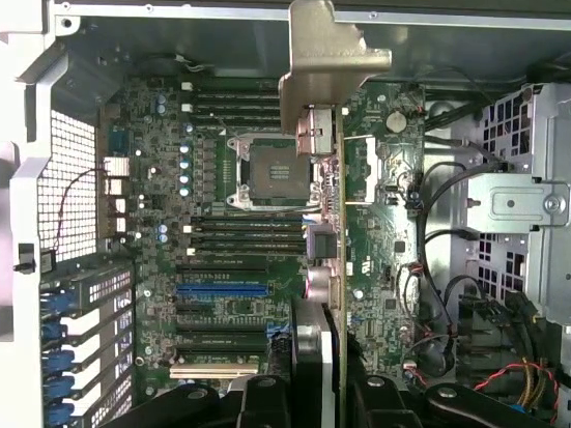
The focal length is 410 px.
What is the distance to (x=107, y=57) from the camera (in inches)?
12.62

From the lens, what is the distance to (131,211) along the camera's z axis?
399 mm

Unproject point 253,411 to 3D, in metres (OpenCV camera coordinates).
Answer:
(-0.007, 0.043, 0.088)

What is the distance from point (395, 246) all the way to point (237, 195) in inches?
6.42

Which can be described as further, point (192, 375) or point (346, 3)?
point (192, 375)

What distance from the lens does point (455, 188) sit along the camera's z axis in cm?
40.7

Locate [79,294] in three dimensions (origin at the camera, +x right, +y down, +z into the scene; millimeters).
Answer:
(-150, 59, 297)

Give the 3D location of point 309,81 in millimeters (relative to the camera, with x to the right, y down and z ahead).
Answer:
(7, -36, 112)

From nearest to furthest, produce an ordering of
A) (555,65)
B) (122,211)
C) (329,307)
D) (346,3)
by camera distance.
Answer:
(329,307), (346,3), (555,65), (122,211)

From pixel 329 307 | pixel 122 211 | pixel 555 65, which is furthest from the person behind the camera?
pixel 122 211

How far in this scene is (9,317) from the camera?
415 mm

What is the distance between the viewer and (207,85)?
0.40m

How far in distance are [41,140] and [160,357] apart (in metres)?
0.24

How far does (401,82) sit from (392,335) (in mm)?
251

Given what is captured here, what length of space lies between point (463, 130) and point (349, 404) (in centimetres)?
37.7

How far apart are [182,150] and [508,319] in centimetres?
32.6

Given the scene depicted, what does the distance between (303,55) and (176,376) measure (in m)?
0.37

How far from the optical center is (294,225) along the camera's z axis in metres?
0.40

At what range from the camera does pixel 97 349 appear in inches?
12.97

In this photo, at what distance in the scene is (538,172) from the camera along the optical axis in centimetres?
32.2

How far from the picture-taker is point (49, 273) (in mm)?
269

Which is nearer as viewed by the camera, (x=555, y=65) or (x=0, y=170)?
(x=555, y=65)
